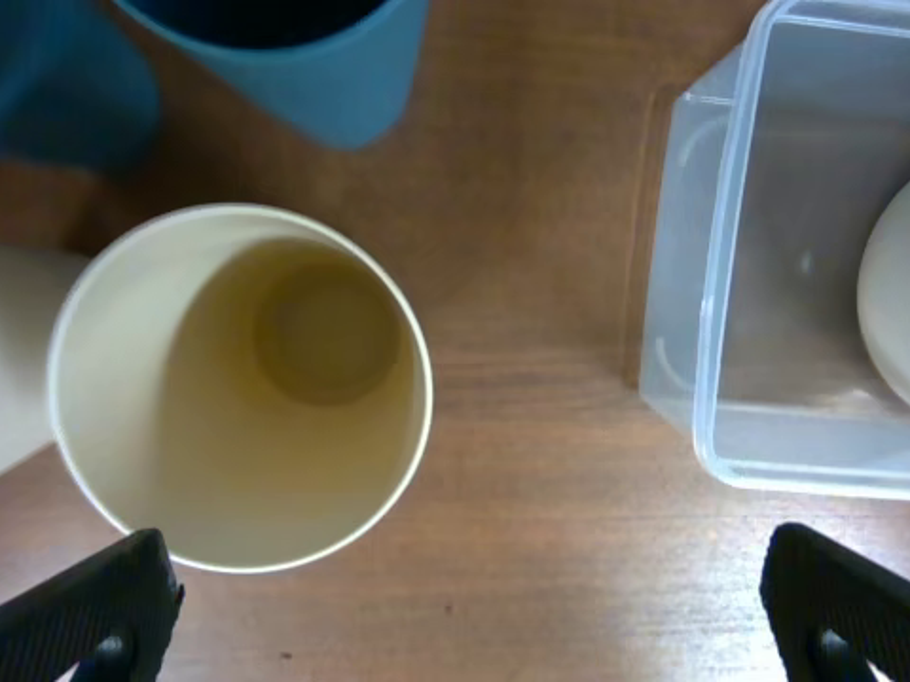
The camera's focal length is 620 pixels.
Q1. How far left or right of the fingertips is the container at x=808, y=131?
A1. 17.5cm to the right, more or less.

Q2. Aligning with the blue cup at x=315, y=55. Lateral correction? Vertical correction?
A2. Just 3.6cm to the left and 6.9cm up.

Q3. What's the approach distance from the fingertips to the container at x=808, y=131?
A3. It's 26.8cm.

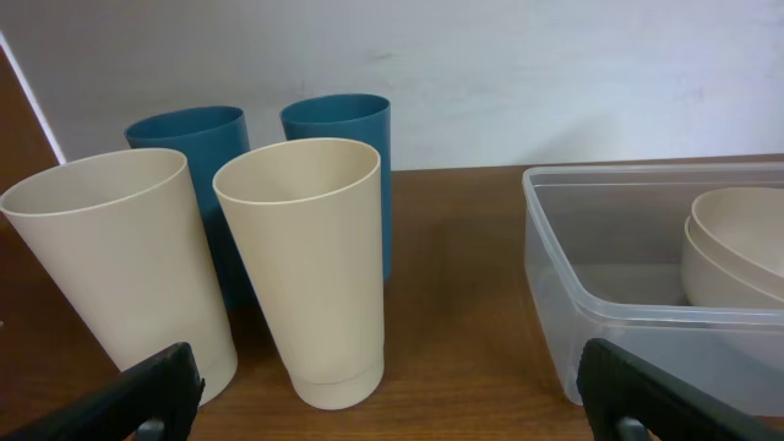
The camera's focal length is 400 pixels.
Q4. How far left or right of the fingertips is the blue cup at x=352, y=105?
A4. 3.6cm to the left, more or less.

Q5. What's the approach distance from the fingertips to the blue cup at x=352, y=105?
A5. It's 28.6cm.

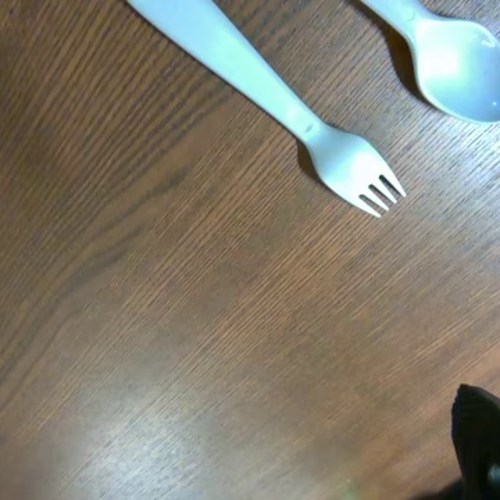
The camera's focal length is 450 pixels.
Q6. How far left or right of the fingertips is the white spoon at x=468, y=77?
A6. 10.6cm to the right, more or less.

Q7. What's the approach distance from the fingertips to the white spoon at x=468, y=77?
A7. It's 12.9cm.

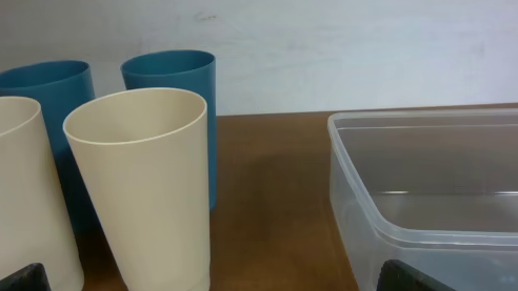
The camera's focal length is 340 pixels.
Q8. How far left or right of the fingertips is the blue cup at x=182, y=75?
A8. 2.9cm to the left, more or less.

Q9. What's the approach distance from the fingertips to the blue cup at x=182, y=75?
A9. It's 21.6cm.

